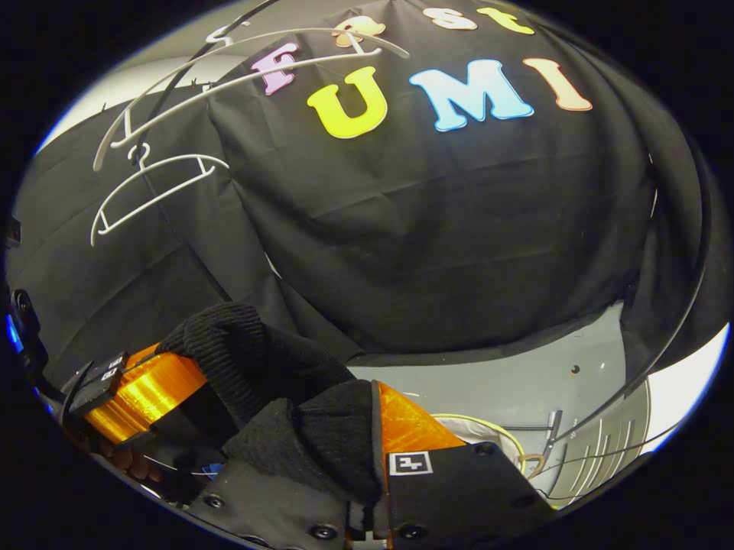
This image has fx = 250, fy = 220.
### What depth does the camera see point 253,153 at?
Around 77.2 centimeters.

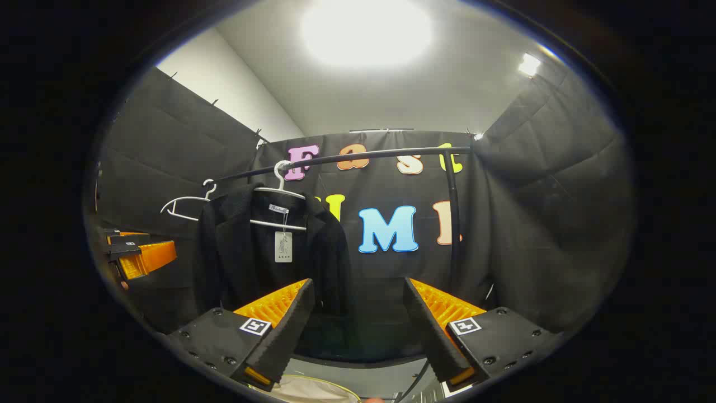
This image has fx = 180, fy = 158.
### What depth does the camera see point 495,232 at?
Around 82.3 centimeters.

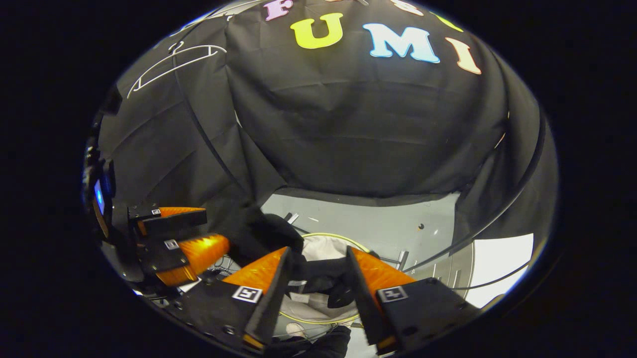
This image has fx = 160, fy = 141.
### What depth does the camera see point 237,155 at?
Around 93.9 centimeters.

